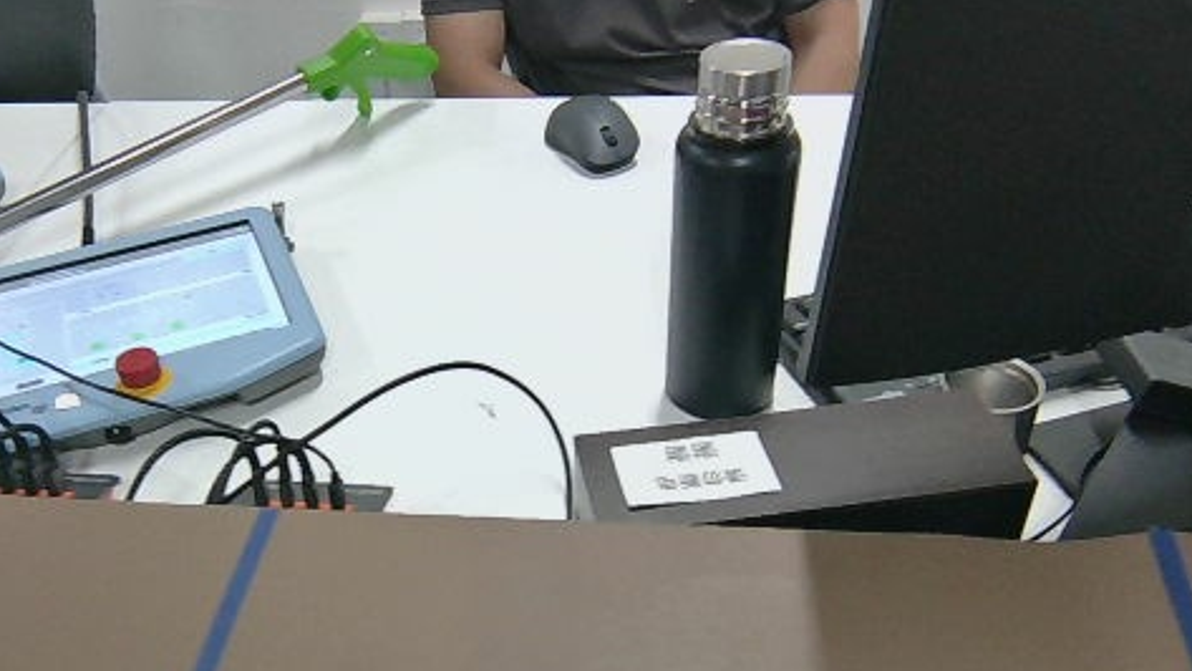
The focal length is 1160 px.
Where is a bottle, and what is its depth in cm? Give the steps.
Position in the image: (739, 147)
Opposite edges: (674, 224), (789, 231)
Size in the image = √((789 − 674)² + (231 − 224)²) = 115 px
Actual size ≈ 6.5 cm
Depth = focal length × actual size ÷ size in the image = 1160 × 6.5 ÷ 115 = 65.6 cm
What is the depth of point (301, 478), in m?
0.690
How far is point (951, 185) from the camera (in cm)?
48.0
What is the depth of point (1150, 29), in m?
0.448
